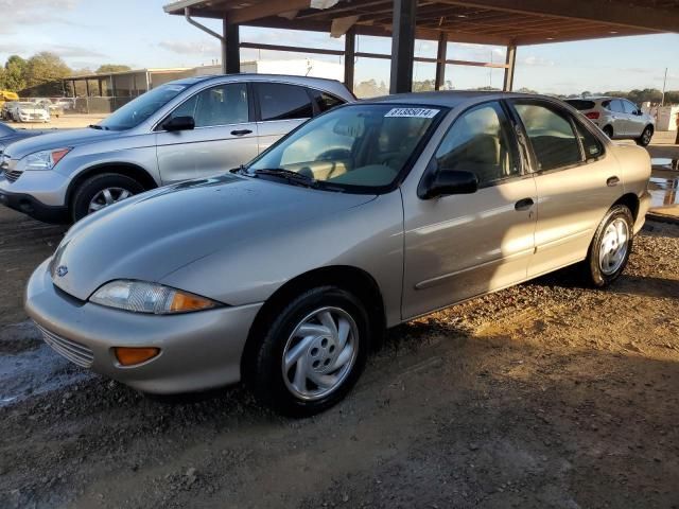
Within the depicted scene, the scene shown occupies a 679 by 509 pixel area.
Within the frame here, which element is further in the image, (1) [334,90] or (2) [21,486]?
(1) [334,90]

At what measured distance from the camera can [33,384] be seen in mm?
3352

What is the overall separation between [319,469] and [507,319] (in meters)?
2.21

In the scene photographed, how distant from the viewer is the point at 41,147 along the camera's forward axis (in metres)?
5.92

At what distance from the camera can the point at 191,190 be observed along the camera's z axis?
3.61 metres

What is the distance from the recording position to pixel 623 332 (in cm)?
414

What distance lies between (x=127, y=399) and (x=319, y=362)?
110 cm

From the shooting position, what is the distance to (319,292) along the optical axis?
9.43 feet

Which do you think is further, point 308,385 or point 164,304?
point 308,385

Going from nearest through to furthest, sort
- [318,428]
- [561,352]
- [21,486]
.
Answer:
[21,486] → [318,428] → [561,352]

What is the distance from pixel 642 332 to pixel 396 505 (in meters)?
2.63

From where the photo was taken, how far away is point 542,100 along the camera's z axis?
441 centimetres

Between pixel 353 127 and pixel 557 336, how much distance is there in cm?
201

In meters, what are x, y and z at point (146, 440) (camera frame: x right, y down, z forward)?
(-0.93, 0.90, 2.83)

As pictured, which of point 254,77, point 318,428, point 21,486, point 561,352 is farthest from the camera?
point 254,77

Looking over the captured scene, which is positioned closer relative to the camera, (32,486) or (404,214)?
(32,486)

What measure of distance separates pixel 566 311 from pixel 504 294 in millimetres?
524

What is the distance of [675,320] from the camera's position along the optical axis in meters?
4.38

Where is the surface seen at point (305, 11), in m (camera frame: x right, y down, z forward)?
(-0.82, -5.76, 13.89)

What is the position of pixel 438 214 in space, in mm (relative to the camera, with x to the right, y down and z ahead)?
(570, -229, 3373)

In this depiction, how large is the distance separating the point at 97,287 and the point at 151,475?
88 cm

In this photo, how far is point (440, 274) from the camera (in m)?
3.47

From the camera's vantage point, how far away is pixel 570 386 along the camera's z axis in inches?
133
